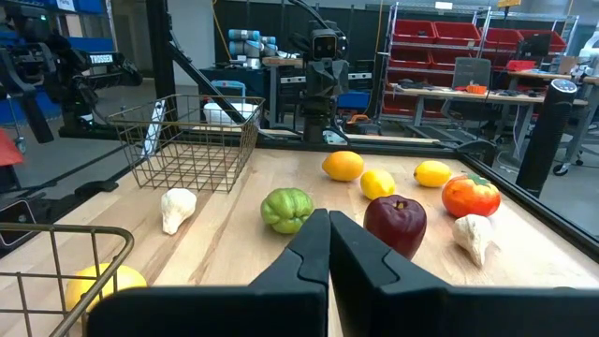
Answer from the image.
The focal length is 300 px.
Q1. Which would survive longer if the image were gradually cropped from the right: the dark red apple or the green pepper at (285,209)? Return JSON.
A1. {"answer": "the green pepper"}

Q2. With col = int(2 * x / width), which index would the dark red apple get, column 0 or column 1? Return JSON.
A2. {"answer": "column 1"}

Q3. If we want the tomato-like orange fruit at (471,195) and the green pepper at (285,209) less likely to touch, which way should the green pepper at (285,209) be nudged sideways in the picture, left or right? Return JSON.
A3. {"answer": "left"}

